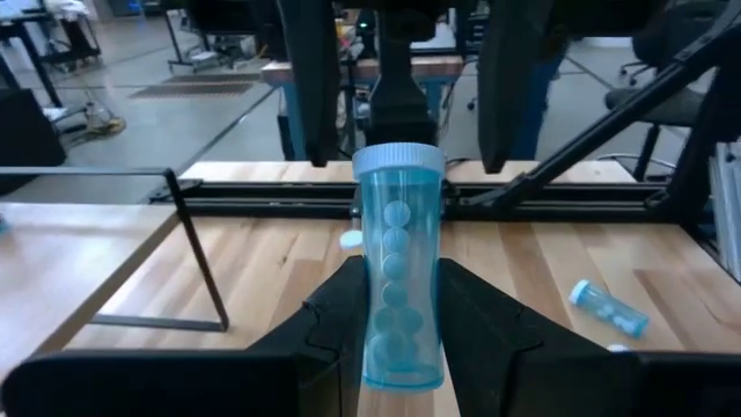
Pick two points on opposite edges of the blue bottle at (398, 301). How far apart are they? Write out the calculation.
Real size ≈ 6.8 cm
Endpoints: (398, 143), (398, 390)
Size in the image = 390 - 143 = 247 px
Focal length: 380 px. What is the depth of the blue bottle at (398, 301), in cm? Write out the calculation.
Depth = focal length × real size / size in the image = 380 × 6.8 / 247 = 10.5 cm
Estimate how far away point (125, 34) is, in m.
5.242
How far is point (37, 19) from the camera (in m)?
3.553
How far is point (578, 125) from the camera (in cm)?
284.5
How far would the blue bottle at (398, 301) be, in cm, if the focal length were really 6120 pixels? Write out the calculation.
Depth = focal length × real size / size in the image = 6120 × 6.8 / 247 = 168.5 cm
